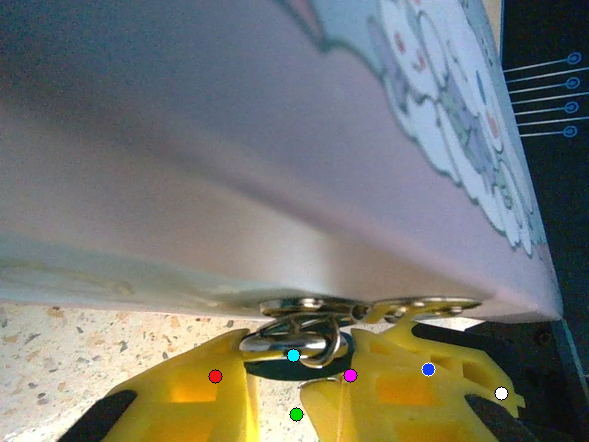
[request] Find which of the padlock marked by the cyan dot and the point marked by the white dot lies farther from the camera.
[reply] The point marked by the white dot.
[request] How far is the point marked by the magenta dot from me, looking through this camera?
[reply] 69 mm.
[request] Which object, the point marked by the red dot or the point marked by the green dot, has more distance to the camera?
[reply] The point marked by the green dot.
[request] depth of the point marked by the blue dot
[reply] 70 mm.
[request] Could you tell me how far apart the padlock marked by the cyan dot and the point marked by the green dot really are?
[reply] 140 mm.
